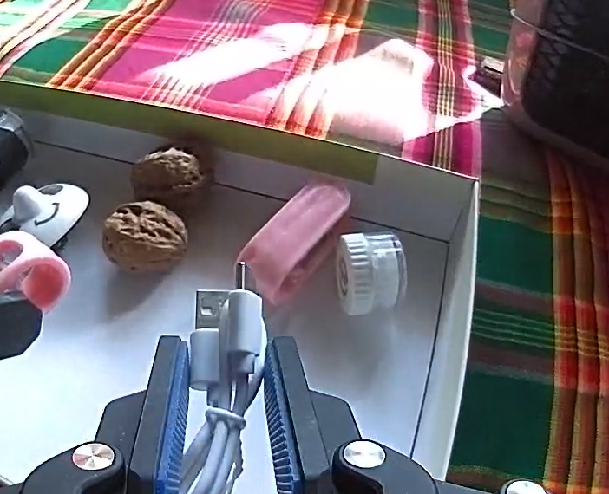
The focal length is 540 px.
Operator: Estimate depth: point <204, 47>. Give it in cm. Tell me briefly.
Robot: The camera is separated from point <204, 47> by 29.2 cm.
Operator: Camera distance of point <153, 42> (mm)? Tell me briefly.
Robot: Point <153, 42> appears at a camera distance of 294 mm.
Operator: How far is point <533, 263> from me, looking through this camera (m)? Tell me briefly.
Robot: The range from the camera to point <533, 263> is 0.208 m.
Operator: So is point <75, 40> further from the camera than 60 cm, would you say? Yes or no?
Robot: No.
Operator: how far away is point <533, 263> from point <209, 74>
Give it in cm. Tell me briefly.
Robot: The segment joining point <209, 74> and point <533, 263> has a length of 18.8 cm.
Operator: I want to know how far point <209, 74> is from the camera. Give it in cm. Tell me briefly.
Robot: The camera is separated from point <209, 74> by 27.2 cm.
